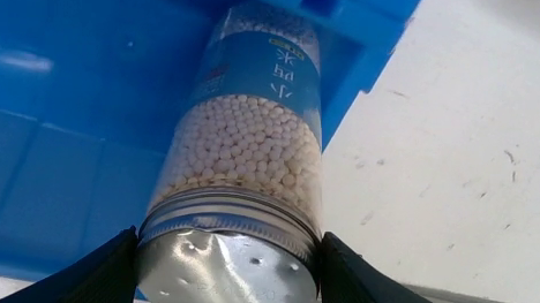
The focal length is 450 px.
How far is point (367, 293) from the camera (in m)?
0.09
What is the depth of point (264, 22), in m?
0.19
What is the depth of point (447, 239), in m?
0.38
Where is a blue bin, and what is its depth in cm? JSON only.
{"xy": [44, 30], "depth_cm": 23.4}
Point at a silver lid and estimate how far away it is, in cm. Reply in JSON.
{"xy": [226, 257], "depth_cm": 12.2}
